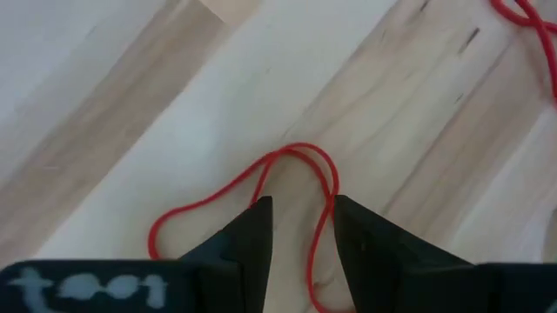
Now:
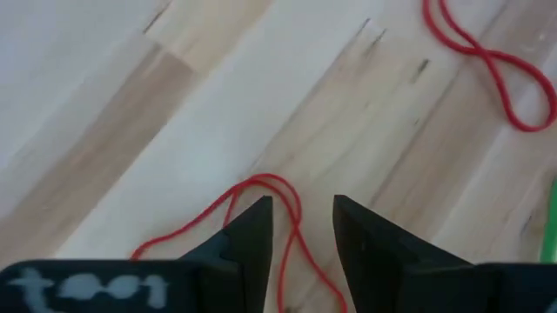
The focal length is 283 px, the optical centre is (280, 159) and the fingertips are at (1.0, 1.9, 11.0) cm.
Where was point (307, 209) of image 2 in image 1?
[344, 182]
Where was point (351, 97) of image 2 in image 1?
[394, 65]
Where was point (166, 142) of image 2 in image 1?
[190, 102]
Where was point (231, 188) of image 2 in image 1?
[262, 157]
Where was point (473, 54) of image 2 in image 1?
[526, 25]
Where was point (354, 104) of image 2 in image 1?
[398, 73]
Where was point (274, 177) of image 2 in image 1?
[310, 147]
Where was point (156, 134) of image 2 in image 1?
[178, 93]
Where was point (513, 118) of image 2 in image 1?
out of view
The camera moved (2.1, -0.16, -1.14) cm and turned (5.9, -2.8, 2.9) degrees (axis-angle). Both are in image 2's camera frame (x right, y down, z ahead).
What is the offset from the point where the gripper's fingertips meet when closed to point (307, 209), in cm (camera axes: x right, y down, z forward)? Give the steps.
Same point in image 1: (344, 182)
Lens distortion: small
Corrected for the turn = (344, 182) rotated by (-5.9, 2.8, -2.9) degrees = (362, 208)
Parallax in x = 362 - 307 = 55 px
Pixels from centre = 362 - 280 = 82 px
Depth = (focal length * move right - pixels from centre * move ahead) / parallax = (283 * 2.1 - 82 * (-1.14)) / 55 = (594.3 - (-93.48)) / 55 = 687.78 / 55 = 12.5 cm
Right of the camera = (x - centre x) * depth / focal length = (307 - 280) * 12.5 / 283 = 1.2 cm
Down from the camera = (y - centre y) * depth / focal length = (209 - 159) * 12.5 / 283 = 2.2 cm
From the fingertips = (right, down, depth) - fingertips = (1.2, 2.2, 12.5) - (1.0, 1.9, 11.0) = (0.2, 0.3, 1.5) cm
Between the fingers? maybe
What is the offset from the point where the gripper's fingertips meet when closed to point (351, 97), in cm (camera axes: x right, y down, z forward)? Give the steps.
Same point in image 1: (394, 65)
Lens distortion: small
Corrected for the turn = (394, 65) rotated by (-5.9, 2.8, -2.9) degrees = (403, 89)
Parallax in x = 403 - 351 = 52 px
Pixels from centre = 403 - 280 = 123 px
Depth = (focal length * move right - pixels from centre * move ahead) / parallax = (283 * 2.1 - 123 * (-1.14)) / 52 = (594.3 - (-140.22)) / 52 = 734.52 / 52 = 14.1 cm
Right of the camera = (x - centre x) * depth / focal length = (351 - 280) * 14.1 / 283 = 3.5 cm
Down from the camera = (y - centre y) * depth / focal length = (97 - 159) * 14.1 / 283 = -3.1 cm
From the fingertips = (right, down, depth) - fingertips = (3.5, -3.1, 14.1) - (1.0, 1.9, 11.0) = (2.5, -5.0, 3.1) cm
Between the fingers? no
